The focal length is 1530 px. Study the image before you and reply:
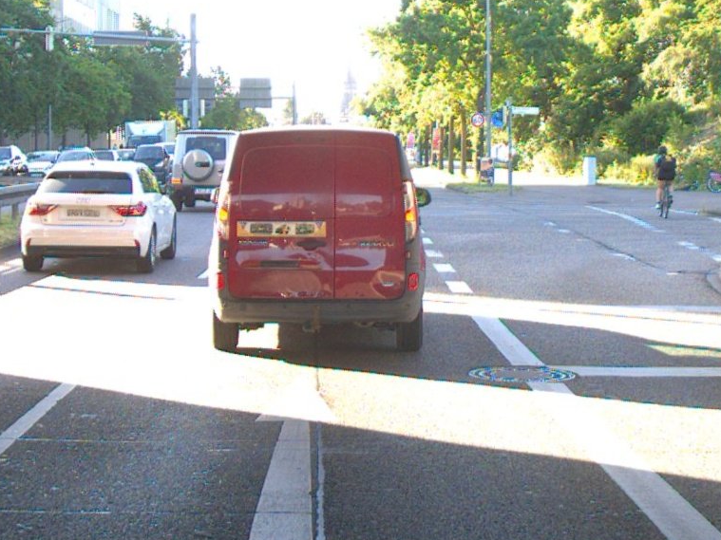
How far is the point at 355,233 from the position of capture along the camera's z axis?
11866mm

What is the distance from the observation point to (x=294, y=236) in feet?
38.8

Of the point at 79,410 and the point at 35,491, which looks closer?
the point at 35,491

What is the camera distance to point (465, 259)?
76.5 feet

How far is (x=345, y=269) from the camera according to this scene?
11854 millimetres

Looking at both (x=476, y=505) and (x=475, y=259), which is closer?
(x=476, y=505)

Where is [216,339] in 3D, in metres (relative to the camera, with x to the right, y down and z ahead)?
(-1.14, 0.52, 12.20)

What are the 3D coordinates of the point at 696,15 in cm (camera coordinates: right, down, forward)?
(1736, -1250, 7856)

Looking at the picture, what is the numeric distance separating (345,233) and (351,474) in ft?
14.3

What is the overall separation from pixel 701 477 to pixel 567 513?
1.08 metres

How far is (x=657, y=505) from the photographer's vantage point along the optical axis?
710 centimetres

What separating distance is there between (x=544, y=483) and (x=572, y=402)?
252cm

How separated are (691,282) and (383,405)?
10.5 m

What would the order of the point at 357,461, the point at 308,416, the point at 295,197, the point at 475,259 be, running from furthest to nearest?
1. the point at 475,259
2. the point at 295,197
3. the point at 308,416
4. the point at 357,461

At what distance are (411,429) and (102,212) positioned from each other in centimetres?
1108

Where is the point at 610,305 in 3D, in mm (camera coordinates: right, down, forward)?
(2673, 359, 16468)

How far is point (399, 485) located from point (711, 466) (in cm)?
167

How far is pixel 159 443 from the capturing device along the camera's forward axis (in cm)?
846

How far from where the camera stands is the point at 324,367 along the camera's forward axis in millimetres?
11634

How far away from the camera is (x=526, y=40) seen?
2490 inches

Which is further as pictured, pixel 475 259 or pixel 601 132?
pixel 601 132

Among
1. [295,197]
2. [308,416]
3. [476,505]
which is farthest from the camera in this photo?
[295,197]

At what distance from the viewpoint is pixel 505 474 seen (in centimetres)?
774
